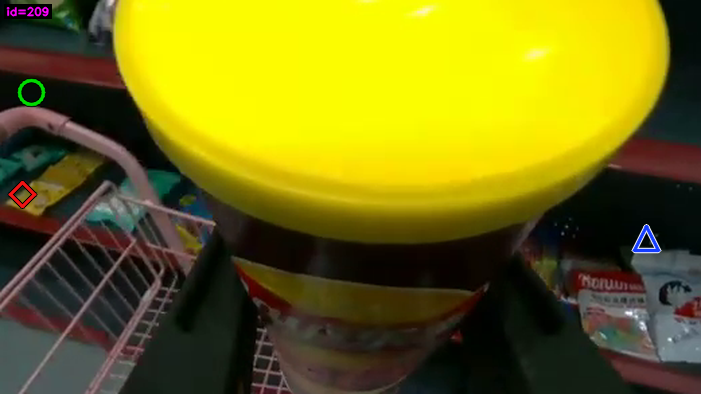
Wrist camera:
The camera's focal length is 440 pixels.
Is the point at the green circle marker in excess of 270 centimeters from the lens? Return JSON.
{"result": false}
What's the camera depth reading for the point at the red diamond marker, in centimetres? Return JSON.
{"result_cm": 106.9}
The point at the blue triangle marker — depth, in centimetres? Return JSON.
{"result_cm": 98.6}
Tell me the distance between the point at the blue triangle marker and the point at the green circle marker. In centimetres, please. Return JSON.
{"result_cm": 154.6}
